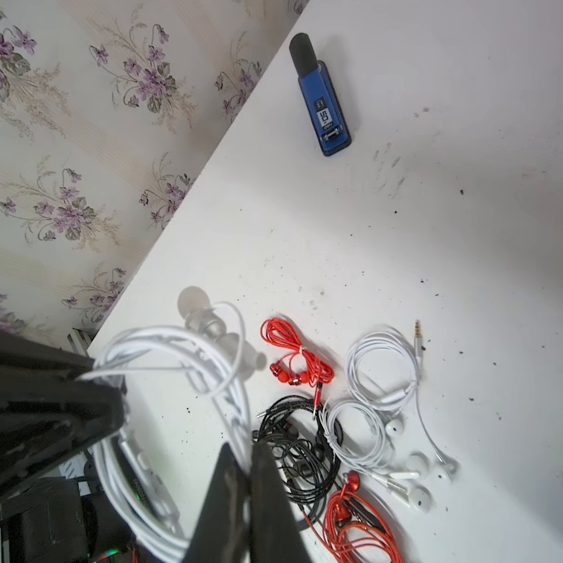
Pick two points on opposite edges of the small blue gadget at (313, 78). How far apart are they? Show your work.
Real span ≈ 15.3 cm
Edge pixels: (298, 33), (338, 151)
Span in pixels = √((338 - 298)² + (151 - 33)²) = 125 px
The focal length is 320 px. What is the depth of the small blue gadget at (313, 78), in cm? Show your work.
Depth = focal length × real span / span in pixels = 320 × 15.3 / 125 = 39.2 cm
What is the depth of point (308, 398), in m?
0.329
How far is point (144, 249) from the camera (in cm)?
60.3
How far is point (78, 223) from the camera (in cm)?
50.8
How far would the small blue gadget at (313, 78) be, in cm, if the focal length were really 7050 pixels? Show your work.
Depth = focal length × real span / span in pixels = 7050 × 15.3 / 125 = 862.9 cm
